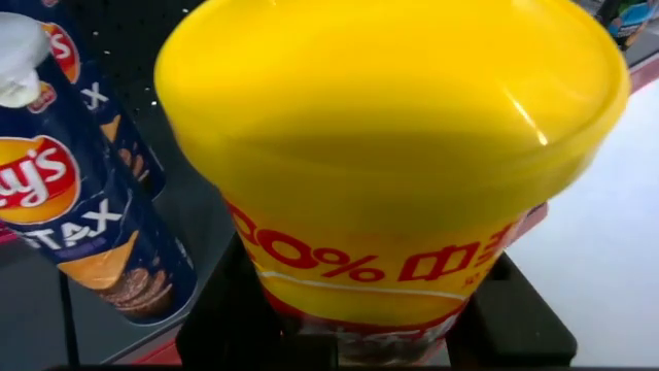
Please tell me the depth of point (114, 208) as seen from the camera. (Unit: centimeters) around 16.8 cm
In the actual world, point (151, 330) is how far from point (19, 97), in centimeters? around 19.0 cm
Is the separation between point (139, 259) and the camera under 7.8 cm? no
